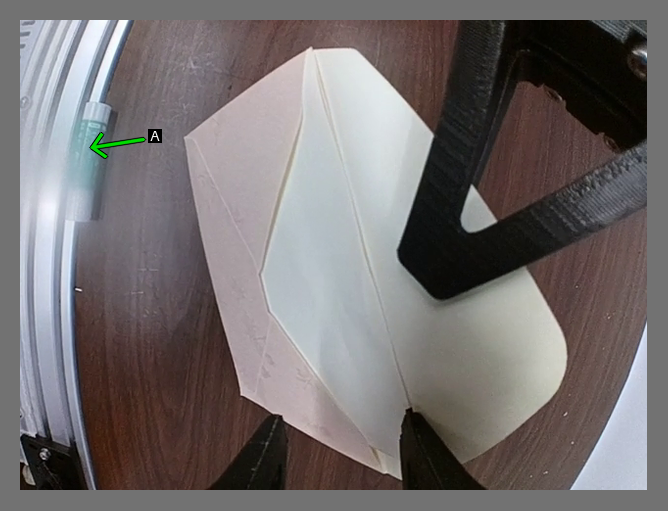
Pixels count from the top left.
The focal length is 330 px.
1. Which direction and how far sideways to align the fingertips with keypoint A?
Left: 16.7 centimeters.
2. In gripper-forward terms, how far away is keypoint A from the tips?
12.3 centimeters.
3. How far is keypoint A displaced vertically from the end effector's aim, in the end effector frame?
Up: 8.2 centimeters.
